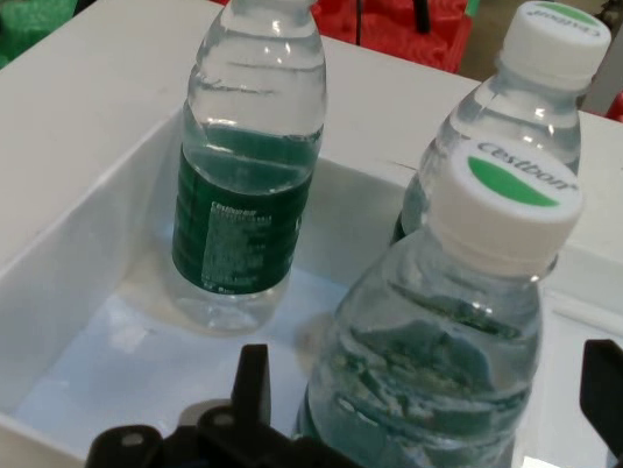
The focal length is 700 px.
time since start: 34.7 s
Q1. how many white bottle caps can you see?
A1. two white caps

Q2. What's the distance to the back bottle located at (x=538, y=45) from the camera position, in centimetres? Reply in plain English.
A2. I'd say 23.1 cm.

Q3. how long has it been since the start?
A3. 34.7 seconds

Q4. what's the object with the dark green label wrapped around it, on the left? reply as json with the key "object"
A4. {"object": "water bottle"}

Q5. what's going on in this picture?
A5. three clear plastic water bottles are standing in a white bin, with black gripper parts showing along the lower edge.

